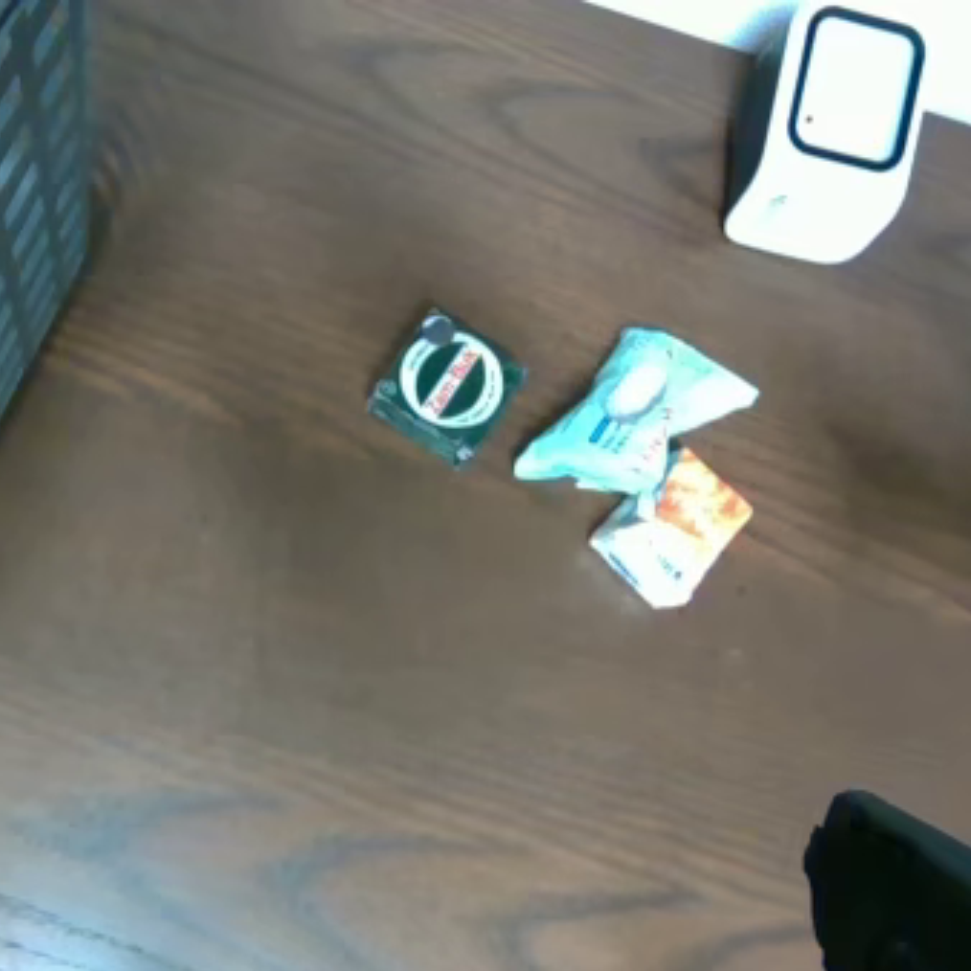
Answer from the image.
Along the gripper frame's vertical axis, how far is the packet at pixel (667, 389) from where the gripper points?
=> Move the gripper 8.4 centimetres down.
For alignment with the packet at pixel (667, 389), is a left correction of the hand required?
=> Nope.
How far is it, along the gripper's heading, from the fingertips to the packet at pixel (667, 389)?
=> Around 40.4 centimetres to go.
